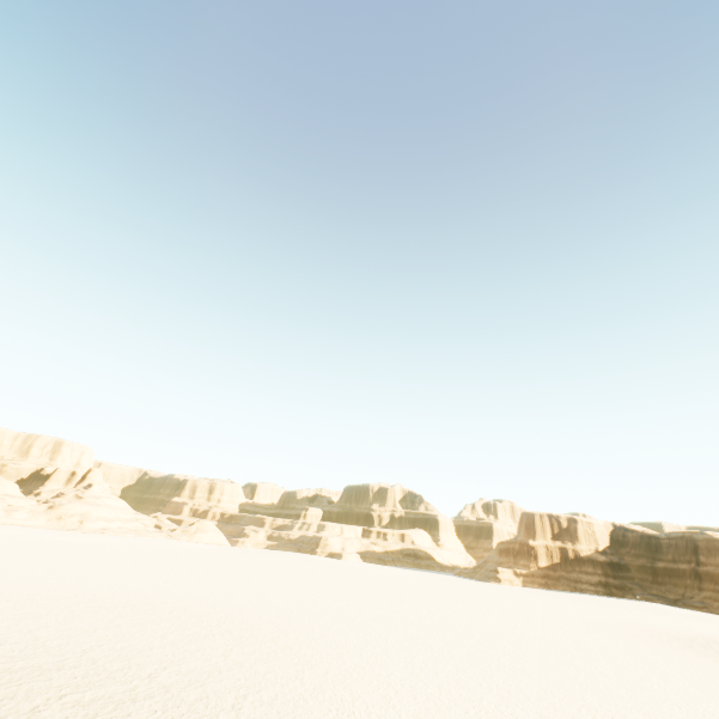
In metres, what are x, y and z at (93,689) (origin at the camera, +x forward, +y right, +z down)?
(11.30, -8.15, 10.19)

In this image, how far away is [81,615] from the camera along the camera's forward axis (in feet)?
62.0

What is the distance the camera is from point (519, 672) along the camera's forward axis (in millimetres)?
18668

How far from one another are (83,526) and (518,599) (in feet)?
266

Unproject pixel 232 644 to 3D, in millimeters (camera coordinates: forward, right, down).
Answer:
(17403, -5949, 13417)

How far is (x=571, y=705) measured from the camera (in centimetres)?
1518

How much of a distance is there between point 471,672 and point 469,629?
461 inches

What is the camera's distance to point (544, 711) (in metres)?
14.2

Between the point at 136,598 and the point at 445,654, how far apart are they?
64.0 feet

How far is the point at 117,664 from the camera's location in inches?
528

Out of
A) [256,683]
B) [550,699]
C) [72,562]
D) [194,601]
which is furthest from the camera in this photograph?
[72,562]

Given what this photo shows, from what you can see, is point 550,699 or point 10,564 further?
point 10,564

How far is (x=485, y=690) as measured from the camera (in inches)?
612

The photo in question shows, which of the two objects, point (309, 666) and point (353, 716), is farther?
point (309, 666)

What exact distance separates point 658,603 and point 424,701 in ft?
263

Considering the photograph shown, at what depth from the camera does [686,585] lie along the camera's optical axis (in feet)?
232

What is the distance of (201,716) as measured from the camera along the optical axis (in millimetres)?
10575

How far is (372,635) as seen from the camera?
73.3 feet

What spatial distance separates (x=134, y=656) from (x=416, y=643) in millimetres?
15153

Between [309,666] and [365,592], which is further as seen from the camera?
[365,592]

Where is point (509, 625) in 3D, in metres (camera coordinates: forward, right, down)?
(31.92, 12.55, 22.62)

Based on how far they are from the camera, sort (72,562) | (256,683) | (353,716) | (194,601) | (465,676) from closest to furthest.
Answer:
(353,716)
(256,683)
(465,676)
(194,601)
(72,562)

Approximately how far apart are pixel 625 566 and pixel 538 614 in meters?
51.4
